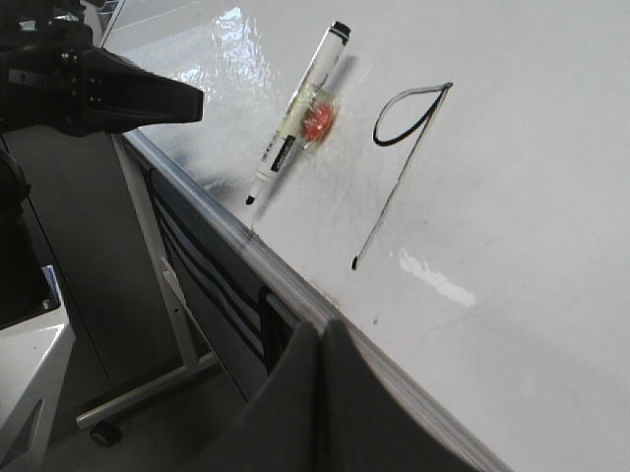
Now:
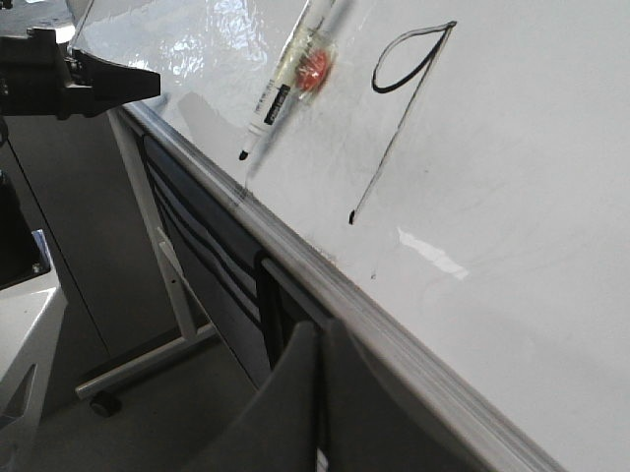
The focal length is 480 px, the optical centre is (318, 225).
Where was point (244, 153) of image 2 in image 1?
[251, 198]
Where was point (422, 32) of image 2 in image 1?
[420, 91]
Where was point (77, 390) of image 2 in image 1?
[77, 420]
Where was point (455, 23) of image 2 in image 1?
[451, 84]
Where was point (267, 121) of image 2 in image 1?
[273, 169]
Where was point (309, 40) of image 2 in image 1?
[314, 95]
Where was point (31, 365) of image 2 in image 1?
[39, 401]
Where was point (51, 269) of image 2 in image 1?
[61, 305]
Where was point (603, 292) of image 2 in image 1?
[592, 346]
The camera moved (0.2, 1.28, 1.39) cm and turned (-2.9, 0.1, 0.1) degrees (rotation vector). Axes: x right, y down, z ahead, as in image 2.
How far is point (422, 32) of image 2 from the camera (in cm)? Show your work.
In image 1: (420, 91)
Lens distortion: small
Corrected for the turn = (420, 91) rotated by (2.9, -0.1, -0.1) degrees = (420, 64)
Parallax in y = 64 - 32 = 32 px
Pixels from centre = 64 - 225 = -161 px
Depth = (focal length * move down - pixels from centre * move ahead) / parallax = (480 * 1.28 - (-161) * 1.39) / 32 = (614.4 - (-223.79)) / 32 = 838.19 / 32 = 26.2 cm
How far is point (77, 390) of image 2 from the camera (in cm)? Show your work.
In image 1: (77, 420)
Lens distortion: small
Corrected for the turn = (77, 420) rotated by (2.9, -0.1, -0.1) degrees = (81, 393)
Parallax in x = 81 - 77 = 4 px, too small to triangulate
Depth by eye: about 125.0 cm
